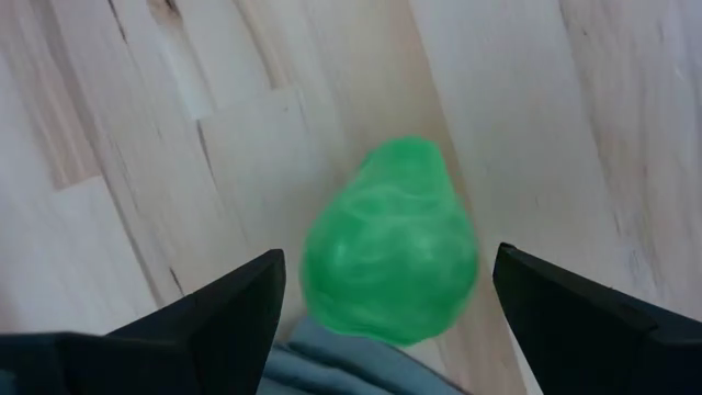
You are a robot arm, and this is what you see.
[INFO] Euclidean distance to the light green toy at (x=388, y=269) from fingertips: 2.3 cm
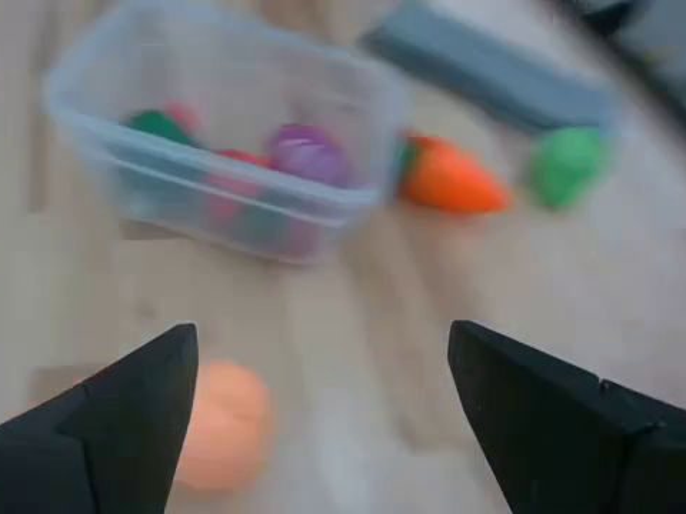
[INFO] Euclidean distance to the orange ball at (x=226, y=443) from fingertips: 9.6 cm
